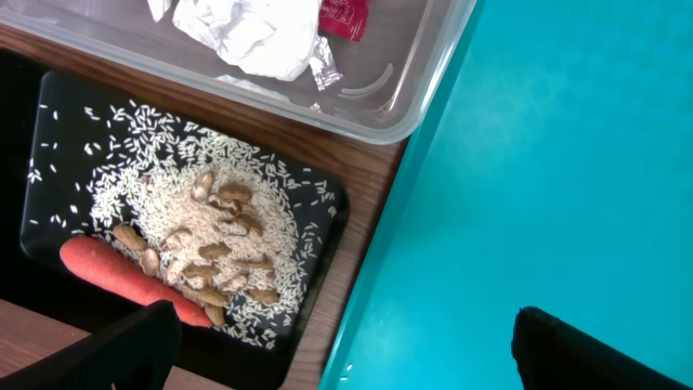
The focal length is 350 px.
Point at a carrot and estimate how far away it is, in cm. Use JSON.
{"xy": [92, 260], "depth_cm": 27.8}
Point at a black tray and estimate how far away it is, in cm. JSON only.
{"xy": [244, 366], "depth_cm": 29.5}
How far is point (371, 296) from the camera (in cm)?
28.6
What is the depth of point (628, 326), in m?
0.272
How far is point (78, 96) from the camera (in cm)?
27.0
